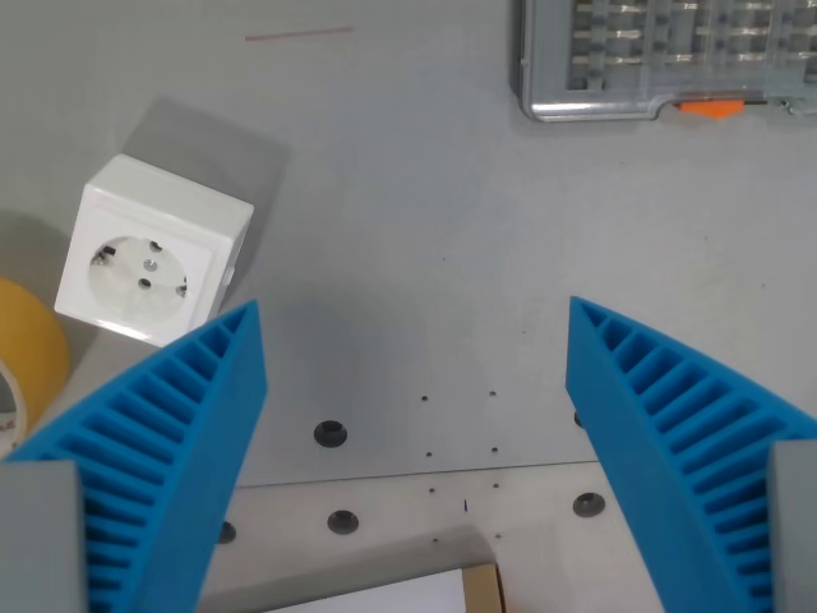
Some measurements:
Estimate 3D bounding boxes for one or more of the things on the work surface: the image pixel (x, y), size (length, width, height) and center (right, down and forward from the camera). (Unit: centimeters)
1. white power socket: [153, 252]; [6.3, 6.1, 5.0]; [-10.9, -2.4, 34.3] cm

